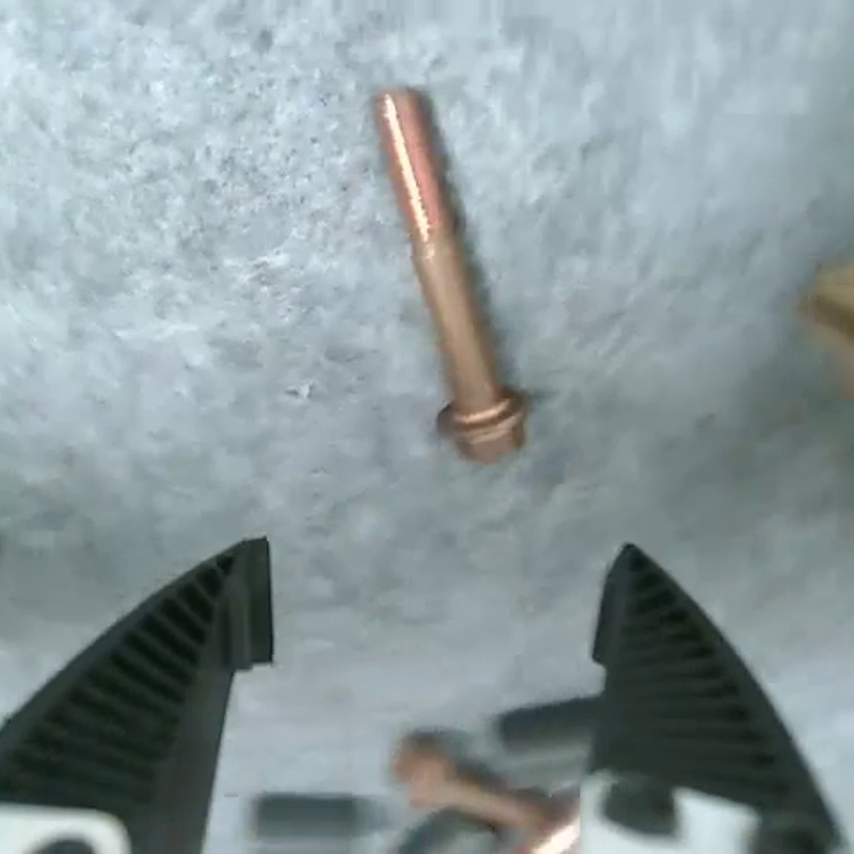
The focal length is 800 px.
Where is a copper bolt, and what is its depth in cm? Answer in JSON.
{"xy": [447, 267], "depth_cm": 16.0}
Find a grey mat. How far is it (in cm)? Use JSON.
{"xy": [22, 212], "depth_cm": 16.4}
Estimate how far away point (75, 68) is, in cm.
15.2
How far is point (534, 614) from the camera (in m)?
0.203
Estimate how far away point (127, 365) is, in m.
0.178
